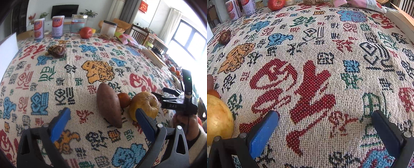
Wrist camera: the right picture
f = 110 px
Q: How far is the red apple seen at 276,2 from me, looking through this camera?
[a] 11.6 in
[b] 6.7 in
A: a
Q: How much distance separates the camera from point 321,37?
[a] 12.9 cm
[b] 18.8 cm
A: b
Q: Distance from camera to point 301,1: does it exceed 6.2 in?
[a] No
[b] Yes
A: b
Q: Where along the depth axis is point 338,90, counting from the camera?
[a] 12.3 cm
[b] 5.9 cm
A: a
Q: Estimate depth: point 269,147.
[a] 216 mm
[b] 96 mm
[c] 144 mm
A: b
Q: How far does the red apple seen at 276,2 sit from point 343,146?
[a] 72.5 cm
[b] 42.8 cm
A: b
